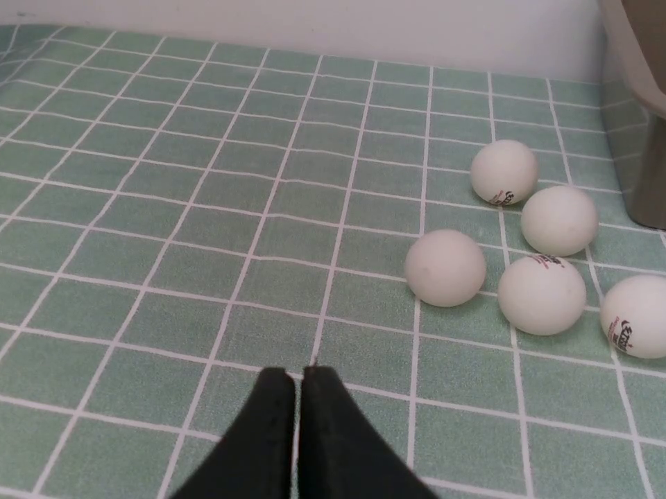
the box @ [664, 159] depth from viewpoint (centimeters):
34
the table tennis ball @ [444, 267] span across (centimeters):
4
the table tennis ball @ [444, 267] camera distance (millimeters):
309
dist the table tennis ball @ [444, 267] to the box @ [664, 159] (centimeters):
14
